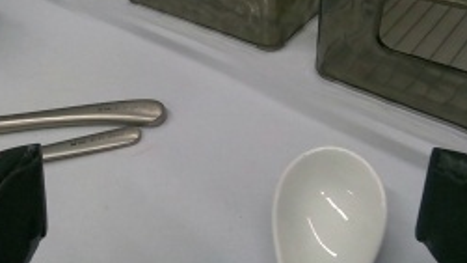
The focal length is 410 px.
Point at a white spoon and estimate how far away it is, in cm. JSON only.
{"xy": [330, 202], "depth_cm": 16.0}
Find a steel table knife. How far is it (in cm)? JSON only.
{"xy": [136, 112], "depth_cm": 22.9}
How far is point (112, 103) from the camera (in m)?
0.24
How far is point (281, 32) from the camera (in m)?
0.25
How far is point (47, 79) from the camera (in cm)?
27.6
